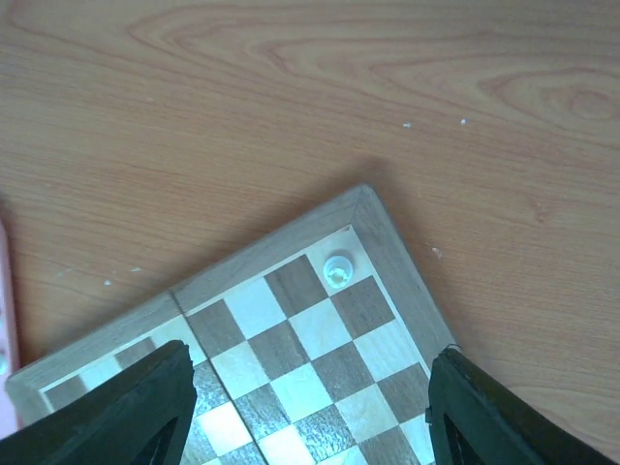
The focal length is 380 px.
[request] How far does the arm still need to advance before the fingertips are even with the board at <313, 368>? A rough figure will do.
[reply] 11cm
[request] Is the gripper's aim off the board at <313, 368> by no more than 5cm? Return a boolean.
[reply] False
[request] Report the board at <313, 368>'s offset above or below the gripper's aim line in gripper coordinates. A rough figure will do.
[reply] Down 11cm
